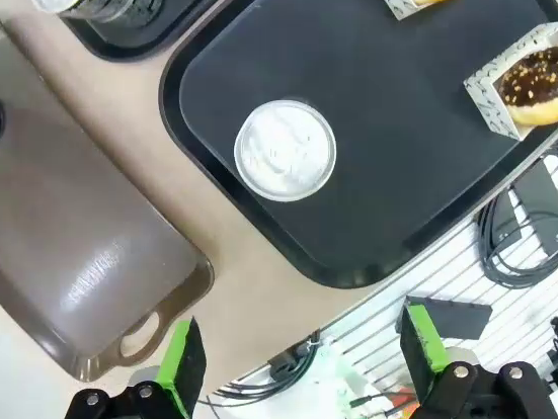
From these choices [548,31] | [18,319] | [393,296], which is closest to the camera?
[548,31]

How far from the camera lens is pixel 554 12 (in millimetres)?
231

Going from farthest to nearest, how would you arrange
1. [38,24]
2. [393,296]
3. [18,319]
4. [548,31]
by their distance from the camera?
[393,296], [18,319], [38,24], [548,31]

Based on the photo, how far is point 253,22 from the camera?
0.267 m

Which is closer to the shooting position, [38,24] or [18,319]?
[38,24]

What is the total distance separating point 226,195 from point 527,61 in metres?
0.265

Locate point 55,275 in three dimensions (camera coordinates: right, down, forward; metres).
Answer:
(-0.260, 0.074, 0.364)

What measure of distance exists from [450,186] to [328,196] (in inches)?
4.35

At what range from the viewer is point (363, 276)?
330 mm

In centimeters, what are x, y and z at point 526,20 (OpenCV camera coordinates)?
(21.7, -17.2, 24.2)

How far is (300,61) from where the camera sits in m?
0.276

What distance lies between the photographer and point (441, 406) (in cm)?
7.5

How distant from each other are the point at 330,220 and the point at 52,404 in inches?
21.57

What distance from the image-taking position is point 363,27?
262 mm

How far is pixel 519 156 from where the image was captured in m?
0.281

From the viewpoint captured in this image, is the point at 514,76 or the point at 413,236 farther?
the point at 413,236

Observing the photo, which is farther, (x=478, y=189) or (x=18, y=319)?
(x=18, y=319)

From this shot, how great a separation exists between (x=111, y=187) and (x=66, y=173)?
2.17 inches

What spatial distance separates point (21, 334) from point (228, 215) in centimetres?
37.6

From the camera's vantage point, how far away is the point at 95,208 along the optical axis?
0.331 m

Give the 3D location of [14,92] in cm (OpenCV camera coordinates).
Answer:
(-27.4, -12.3, 29.6)

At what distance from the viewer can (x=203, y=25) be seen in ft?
0.876

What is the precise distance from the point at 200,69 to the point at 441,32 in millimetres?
201
